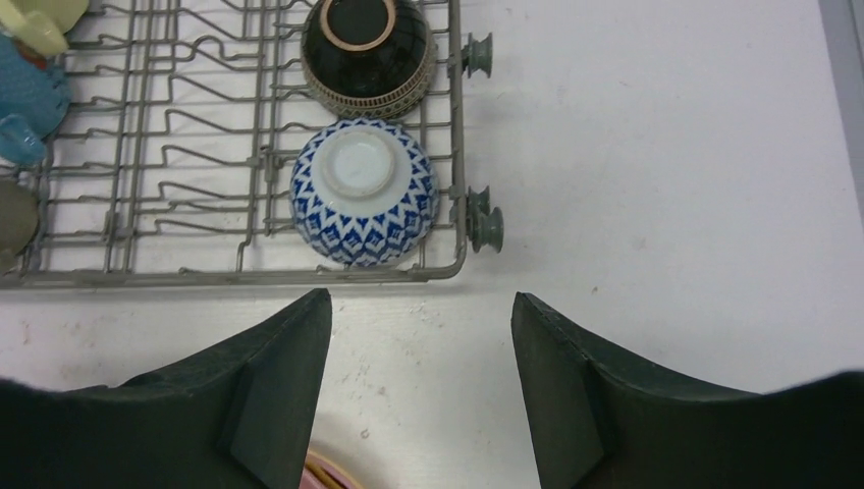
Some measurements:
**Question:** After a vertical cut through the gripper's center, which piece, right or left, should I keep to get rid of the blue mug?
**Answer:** right

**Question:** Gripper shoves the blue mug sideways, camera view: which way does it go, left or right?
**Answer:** left

